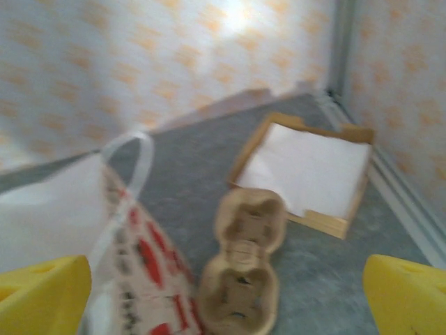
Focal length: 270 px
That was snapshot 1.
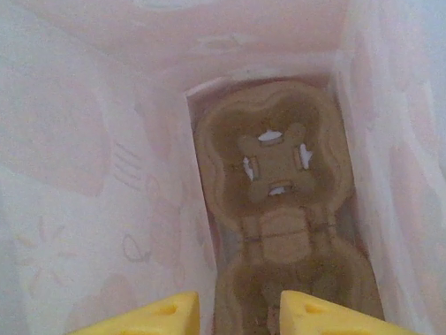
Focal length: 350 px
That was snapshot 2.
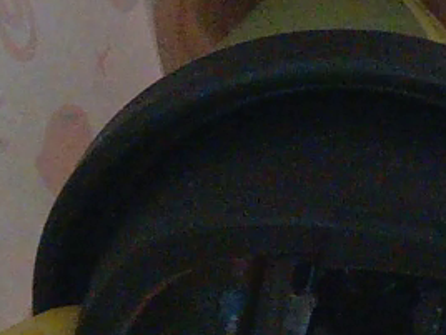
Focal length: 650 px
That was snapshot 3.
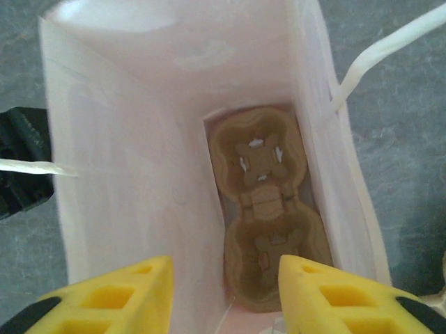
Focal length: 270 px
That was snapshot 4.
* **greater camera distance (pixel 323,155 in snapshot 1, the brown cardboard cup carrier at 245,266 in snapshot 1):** pixel 323,155 in snapshot 1
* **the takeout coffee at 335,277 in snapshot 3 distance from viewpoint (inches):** 3.0
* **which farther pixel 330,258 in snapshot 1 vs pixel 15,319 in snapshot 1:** pixel 330,258 in snapshot 1
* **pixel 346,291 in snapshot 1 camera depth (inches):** 15.0
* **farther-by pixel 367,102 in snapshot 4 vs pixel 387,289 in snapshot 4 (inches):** 10.4
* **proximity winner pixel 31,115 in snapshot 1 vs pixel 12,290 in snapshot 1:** pixel 12,290 in snapshot 1
